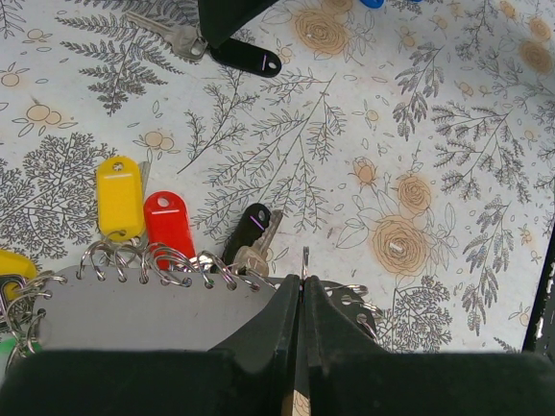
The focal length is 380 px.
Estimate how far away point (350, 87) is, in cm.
27.0
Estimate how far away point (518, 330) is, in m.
0.250
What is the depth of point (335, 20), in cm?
28.6
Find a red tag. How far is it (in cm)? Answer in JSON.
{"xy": [167, 220], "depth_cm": 19.8}
